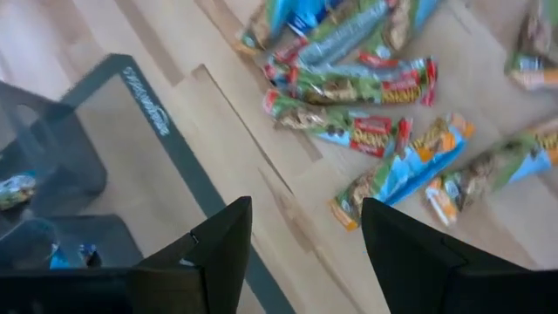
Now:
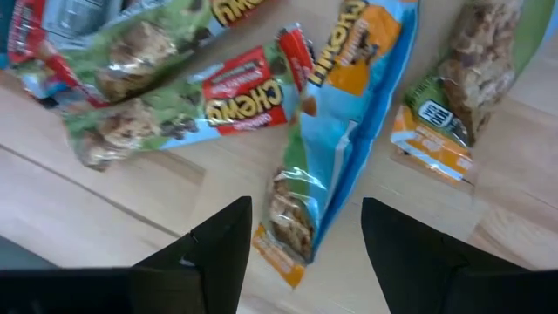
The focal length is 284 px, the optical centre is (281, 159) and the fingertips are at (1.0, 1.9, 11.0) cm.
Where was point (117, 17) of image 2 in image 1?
[333, 68]
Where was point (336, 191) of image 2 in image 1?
[387, 200]
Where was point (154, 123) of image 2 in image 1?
[326, 122]
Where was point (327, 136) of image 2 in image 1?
[399, 172]
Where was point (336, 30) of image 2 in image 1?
[430, 132]
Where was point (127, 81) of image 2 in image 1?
[321, 97]
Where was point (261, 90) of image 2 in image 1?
[380, 137]
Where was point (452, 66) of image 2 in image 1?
[468, 173]
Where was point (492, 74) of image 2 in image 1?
[482, 184]
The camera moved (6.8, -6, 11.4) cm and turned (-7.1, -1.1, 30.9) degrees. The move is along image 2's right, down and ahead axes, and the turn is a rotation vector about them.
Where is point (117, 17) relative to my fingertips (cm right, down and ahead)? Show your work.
Same point in image 1: (333, 68)
Lens distortion: small
With the camera's turn undone = (333, 68) rotated by (7.1, 1.1, -30.9) degrees = (274, 12)
Disparity in x = 274 − 117 = 157 px
Pixels from centre = 274 − 281 = -7 px
Depth = (focal length × move right − pixels from centre × move ahead) / disparity = (284 × 6.8 − (-7) × 11.4) / 157 = (1931.2 − (-79.8)) / 157 = 2011 / 157 = 12.8 cm
Right of the camera = (x − centre x) × depth / focal length = (117 − 281) × 12.8 / 284 = -7.4 cm
Down from the camera = (y − centre y) × depth / focal length = (17 − 159) × 12.8 / 284 = -6.4 cm
Offset = (right, down, depth) − fingertips = (-7.4, -6.4, 12.8) − (1.0, 1.9, 11.0) = (-8.4, -8.3, 1.8) cm
Between the fingers? no
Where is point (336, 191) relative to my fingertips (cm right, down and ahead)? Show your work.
Same point in image 1: (387, 200)
Lens distortion: small
With the camera's turn undone = (387, 200) rotated by (7.1, 1.1, -30.9) degrees = (390, 104)
Disparity in y = 104 − 191 = -87 px
Pixels from centre = 104 − 159 = -55 px
Depth = (focal length × move down − pixels from centre × move ahead) / disparity = (284 × (-6) − (-55) × 11.4) / (-87) = (-1704 − (-627)) / (-87) = -1077 / (-87) = 12.4 cm
Right of the camera = (x − centre x) × depth / focal length = (336 − 281) × 12.4 / 284 = 2.4 cm
Down from the camera = (y − centre y) × depth / focal length = (191 − 159) × 12.4 / 284 = 1.4 cm
Offset = (right, down, depth) − fingertips = (2.4, 1.4, 12.4) − (1.0, 1.9, 11.0) = (1.4, -0.5, 1.4) cm
Between the fingers? maybe
